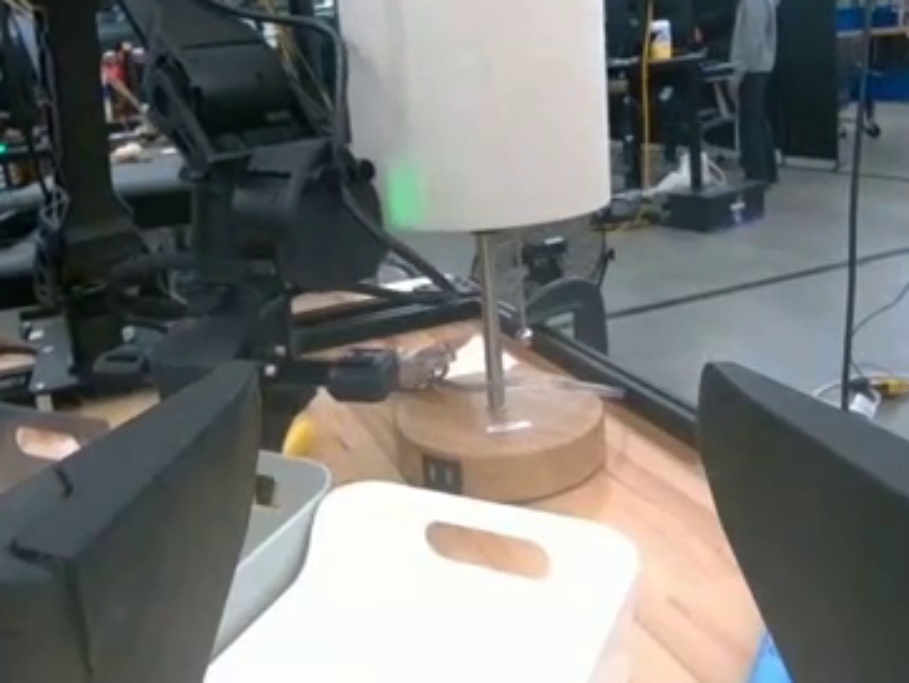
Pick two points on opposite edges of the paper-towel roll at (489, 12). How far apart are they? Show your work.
Real size ≈ 13.7 cm
Opposite edges: (342, 18), (600, 9)
Size in pixels = √((600 - 342)² + (18 - 9)²) = 258 px
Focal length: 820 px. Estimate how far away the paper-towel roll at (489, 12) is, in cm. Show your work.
Depth = focal length · real size / size in pixels = 820 · 13.7 / 258 = 43.5 cm
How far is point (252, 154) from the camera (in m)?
0.434
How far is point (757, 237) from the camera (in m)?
4.535
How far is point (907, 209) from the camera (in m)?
4.572
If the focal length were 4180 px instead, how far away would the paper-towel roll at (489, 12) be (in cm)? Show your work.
Depth = focal length · real size / size in pixels = 4180 · 13.7 / 258 = 222.0 cm
